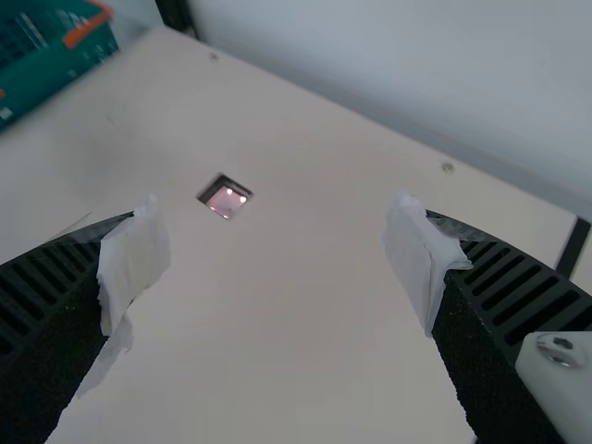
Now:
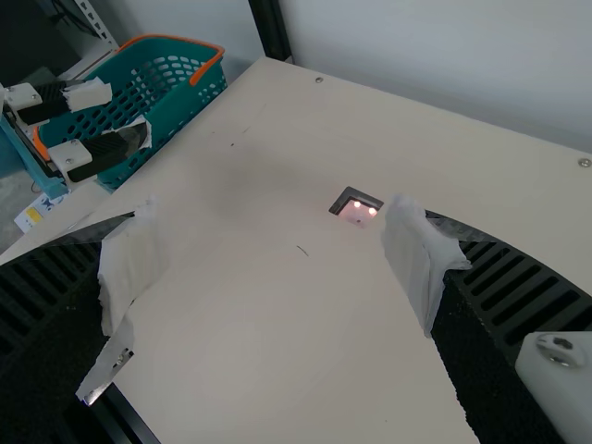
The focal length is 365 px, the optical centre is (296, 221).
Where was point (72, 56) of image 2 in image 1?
out of view
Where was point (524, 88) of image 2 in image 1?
[405, 87]
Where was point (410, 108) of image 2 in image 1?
[299, 97]
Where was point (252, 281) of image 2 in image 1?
hidden
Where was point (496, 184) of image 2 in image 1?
[367, 182]
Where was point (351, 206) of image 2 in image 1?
[224, 194]
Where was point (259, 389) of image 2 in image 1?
[91, 390]
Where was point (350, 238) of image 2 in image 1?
[214, 229]
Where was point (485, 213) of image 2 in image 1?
[351, 211]
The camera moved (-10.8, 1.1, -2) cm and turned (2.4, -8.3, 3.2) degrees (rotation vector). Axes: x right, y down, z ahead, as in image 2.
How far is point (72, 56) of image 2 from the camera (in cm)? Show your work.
Match in image 1: out of view, so can't triangulate
Depth ≈ 110.6 cm
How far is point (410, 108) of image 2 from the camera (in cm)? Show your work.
Match in image 1: (299, 97)
Lens distortion: small
With the camera's turn undone = (299, 97) rotated by (-2.4, 8.3, -3.2) degrees = (345, 111)
Disparity in x = 345 - 410 = -65 px
Pixels from centre = 345 - 296 = 49 px
Depth = (focal length · move right - pixels from centre · move ahead) / disparity = (365 · (-10.8) - 49 · (-2)) / (-65) = (-3942 - (-98)) / (-65) = -3844 / (-65) = 59.1 cm
